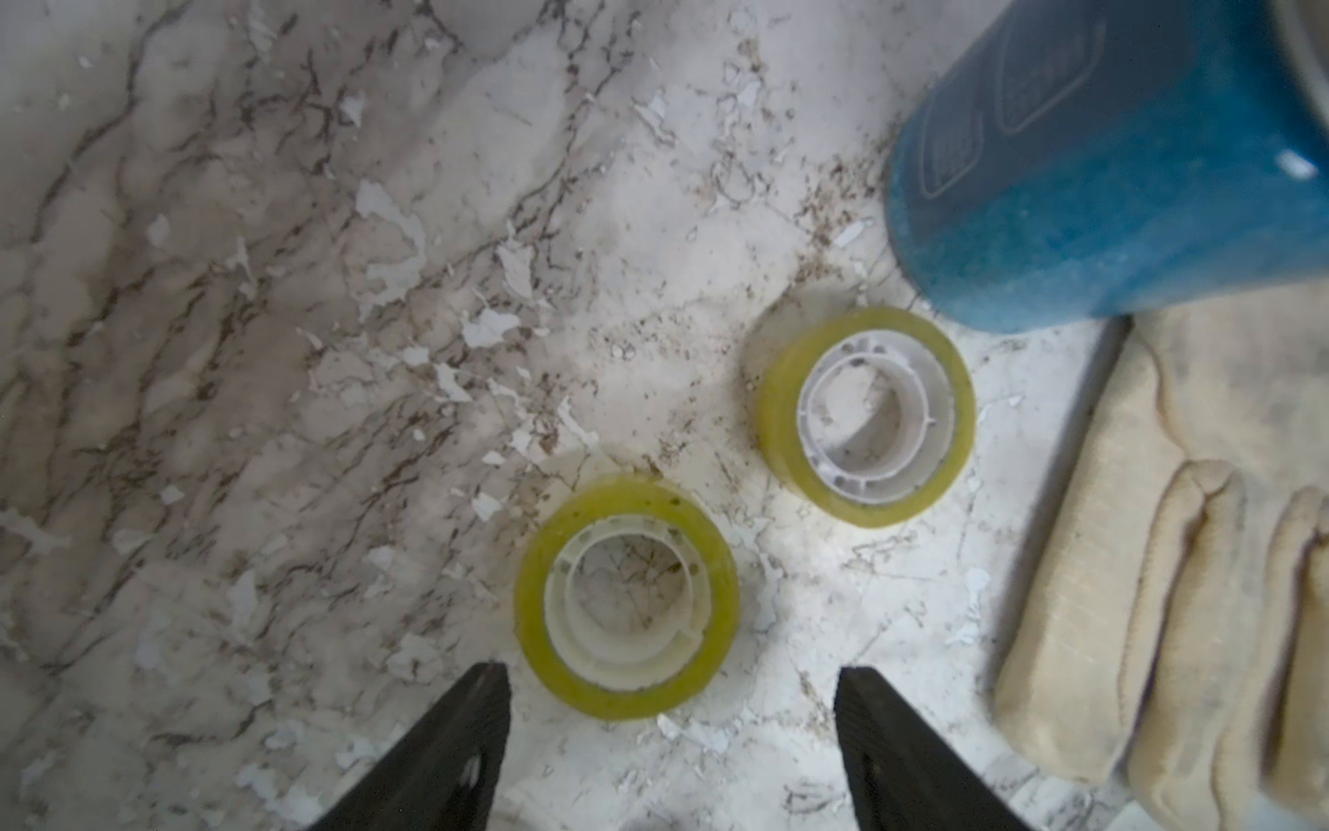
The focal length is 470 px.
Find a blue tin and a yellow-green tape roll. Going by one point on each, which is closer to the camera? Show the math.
Blue tin: pixel (1109, 163), depth ≈ 6.6 cm
Yellow-green tape roll: pixel (620, 676), depth ≈ 10.7 cm
Depths: 6.6 < 10.7
Closer: blue tin
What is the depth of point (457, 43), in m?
0.109
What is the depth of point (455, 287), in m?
0.111
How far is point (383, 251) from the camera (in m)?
0.109
